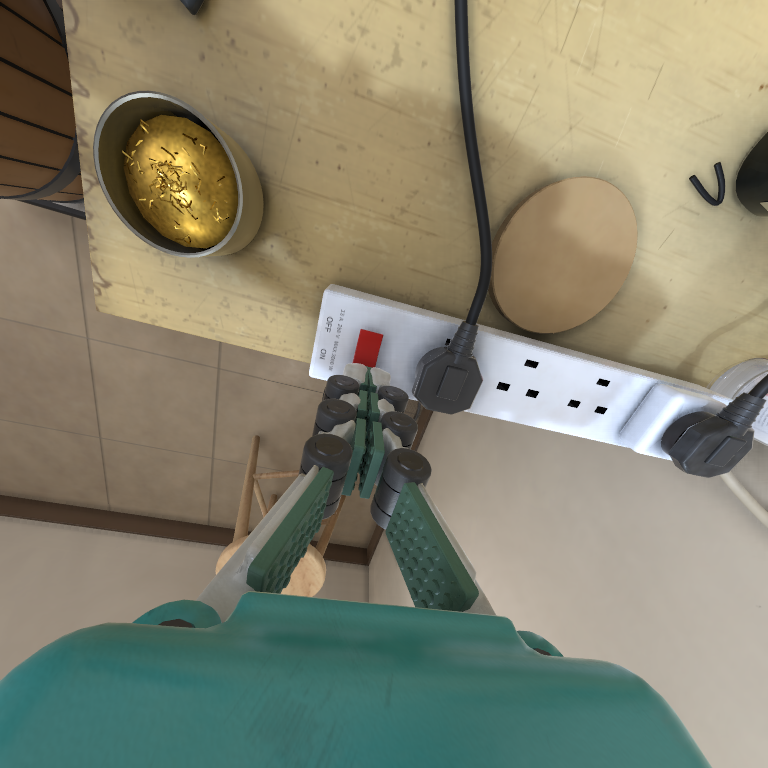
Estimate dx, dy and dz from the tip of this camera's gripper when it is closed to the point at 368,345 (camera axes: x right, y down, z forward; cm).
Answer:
(0.1, -3.0, 2.6)

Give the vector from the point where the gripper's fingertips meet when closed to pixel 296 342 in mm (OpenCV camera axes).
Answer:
(-51, -36, 57)

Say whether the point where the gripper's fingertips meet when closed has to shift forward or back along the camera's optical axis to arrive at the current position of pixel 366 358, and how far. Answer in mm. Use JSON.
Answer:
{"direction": "forward", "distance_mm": 27}

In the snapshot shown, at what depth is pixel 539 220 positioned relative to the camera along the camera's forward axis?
17.1cm

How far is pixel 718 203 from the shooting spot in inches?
7.08

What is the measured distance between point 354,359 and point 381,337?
0.021 meters

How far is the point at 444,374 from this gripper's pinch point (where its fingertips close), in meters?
0.049

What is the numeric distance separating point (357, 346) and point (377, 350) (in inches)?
0.48

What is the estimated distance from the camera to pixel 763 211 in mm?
176

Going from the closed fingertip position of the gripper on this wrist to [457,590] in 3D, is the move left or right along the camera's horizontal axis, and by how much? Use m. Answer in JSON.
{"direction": "right", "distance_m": 0.026}

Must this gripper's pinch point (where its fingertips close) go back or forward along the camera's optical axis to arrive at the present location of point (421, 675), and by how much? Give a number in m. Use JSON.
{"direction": "back", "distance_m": 0.114}

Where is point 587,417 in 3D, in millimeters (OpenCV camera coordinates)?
(146, 24, 210)

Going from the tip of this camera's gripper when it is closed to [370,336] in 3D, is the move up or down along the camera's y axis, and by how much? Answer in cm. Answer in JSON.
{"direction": "up", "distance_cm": 3.5}

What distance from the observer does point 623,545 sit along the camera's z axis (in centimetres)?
33.5

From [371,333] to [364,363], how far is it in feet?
0.060

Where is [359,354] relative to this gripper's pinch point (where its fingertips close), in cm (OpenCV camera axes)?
(-0.4, -2.5, 2.6)

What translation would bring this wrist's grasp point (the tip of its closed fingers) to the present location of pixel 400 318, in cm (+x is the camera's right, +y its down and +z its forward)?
(2.0, -4.6, 2.3)

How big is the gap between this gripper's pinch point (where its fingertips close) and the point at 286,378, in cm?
94.9

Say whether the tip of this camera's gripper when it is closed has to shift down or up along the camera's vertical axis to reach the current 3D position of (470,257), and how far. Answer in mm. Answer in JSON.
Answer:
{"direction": "up", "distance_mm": 88}

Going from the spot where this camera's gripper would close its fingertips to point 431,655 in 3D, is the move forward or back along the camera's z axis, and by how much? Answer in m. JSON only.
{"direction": "back", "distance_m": 0.111}
